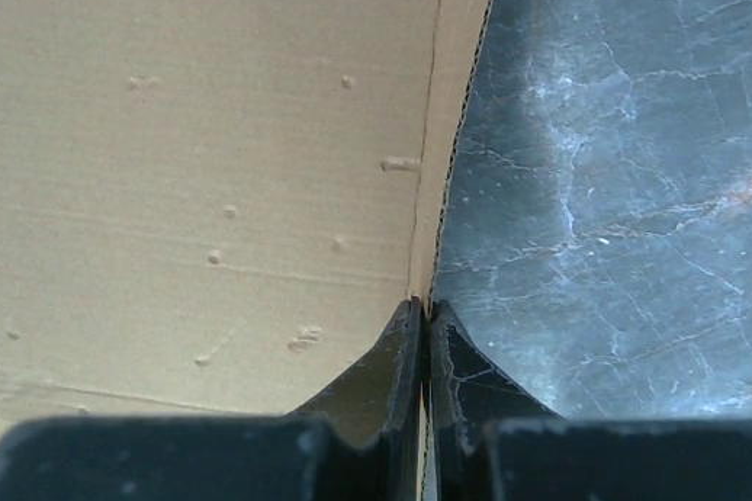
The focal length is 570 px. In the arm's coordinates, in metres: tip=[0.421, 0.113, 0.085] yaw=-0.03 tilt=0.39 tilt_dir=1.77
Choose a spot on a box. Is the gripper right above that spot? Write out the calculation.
Box: pixel (218, 87)
Spot straight below the gripper: (439, 232)
Offset right in the picture: about -0.069 m
Offset up in the picture: about 0.046 m
Picture right, in the arm's axes = (cos(yaw), sin(yaw)) = (cos(-0.03), sin(-0.03)) = (1.000, -0.030)
Picture up, in the arm's axes = (-sin(yaw), cos(yaw)) = (0.030, 1.000)
Move = offset right * picture right + offset up * picture up = -0.069 * (1.000, -0.030) + 0.046 * (0.030, 1.000) = (-0.068, 0.048) m
Target = tip + move = (0.421, 0.113) + (-0.068, 0.048) = (0.353, 0.161) m
Distance to move = sqrt((-0.068)^2 + 0.048^2) = 0.083 m
Lined up (within 0.02 m)? 0.083 >= 0.02, so no
